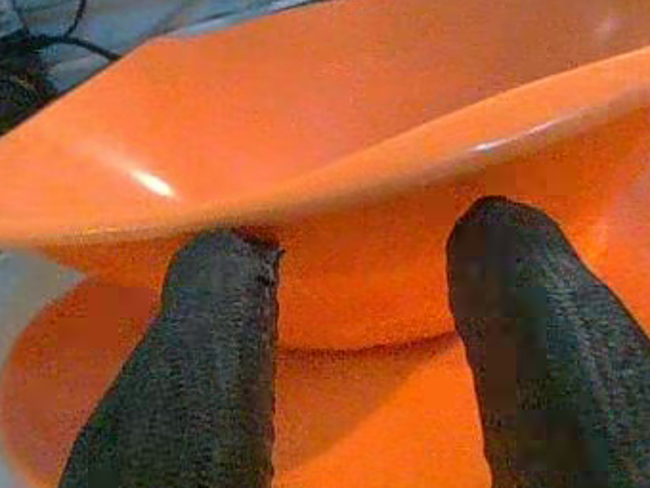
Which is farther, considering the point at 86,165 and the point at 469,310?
the point at 86,165

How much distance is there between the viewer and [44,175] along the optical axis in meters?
0.202

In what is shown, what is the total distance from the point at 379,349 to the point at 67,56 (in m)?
0.461

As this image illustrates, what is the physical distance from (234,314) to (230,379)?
0.011 m

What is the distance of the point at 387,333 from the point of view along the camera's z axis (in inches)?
6.07

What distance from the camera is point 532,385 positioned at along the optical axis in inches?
2.82

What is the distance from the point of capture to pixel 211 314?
79 mm

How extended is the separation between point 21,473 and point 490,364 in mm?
110

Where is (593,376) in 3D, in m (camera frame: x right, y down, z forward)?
(0.023, 0.011, 0.066)

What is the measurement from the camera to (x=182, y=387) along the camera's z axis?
0.223 ft

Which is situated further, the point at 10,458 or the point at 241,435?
the point at 10,458

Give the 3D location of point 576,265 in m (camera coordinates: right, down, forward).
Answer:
(0.026, 0.002, 0.081)

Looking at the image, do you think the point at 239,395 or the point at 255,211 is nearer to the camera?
the point at 239,395

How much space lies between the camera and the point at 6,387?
184 mm

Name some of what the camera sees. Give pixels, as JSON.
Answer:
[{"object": "bowl", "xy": [415, 119]}]

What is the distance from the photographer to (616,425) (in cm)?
6.2

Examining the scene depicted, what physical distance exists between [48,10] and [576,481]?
56.7 cm

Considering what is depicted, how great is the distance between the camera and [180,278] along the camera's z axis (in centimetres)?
8.8
